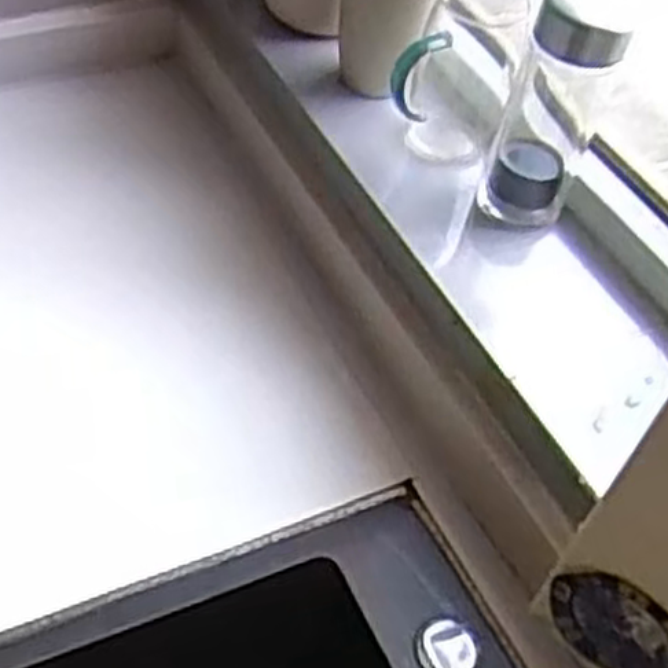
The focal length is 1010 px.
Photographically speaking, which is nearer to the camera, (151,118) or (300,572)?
(300,572)

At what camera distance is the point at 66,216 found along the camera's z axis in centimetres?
78.4

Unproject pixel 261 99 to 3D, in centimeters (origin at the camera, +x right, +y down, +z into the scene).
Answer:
(-5.8, -18.9, 80.3)

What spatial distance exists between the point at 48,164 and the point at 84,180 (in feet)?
0.11

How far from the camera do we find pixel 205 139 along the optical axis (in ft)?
2.76

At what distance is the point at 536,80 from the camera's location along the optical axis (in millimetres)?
648

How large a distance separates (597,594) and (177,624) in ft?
0.79

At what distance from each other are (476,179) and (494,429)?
7.19 inches

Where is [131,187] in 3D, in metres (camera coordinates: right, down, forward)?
(-0.163, -0.118, 0.800)

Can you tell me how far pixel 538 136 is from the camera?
0.68 metres

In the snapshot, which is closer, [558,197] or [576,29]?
[576,29]

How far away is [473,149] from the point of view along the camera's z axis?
2.408 feet

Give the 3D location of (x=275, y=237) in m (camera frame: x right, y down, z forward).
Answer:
(-0.045, -0.075, 0.776)

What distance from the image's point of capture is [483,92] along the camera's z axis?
28.02 inches

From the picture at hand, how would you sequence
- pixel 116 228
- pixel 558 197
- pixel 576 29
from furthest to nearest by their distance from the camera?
1. pixel 116 228
2. pixel 558 197
3. pixel 576 29

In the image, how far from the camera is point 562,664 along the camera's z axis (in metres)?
0.61

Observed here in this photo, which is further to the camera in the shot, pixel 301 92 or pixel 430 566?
pixel 301 92

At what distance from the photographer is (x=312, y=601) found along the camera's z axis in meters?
0.62

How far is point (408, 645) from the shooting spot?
0.61 m

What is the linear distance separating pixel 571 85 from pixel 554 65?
0.77 inches

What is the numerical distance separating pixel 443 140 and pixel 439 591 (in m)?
0.31

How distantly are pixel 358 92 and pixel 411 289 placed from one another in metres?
0.17

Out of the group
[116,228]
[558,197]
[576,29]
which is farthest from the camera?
[116,228]
